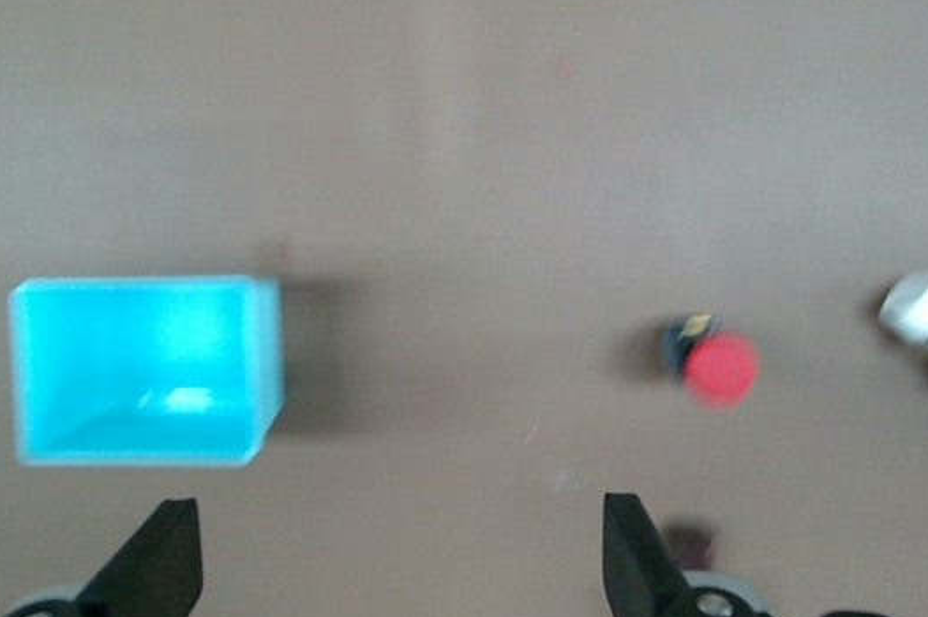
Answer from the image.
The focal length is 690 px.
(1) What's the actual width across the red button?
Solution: Roughly 4.2 cm
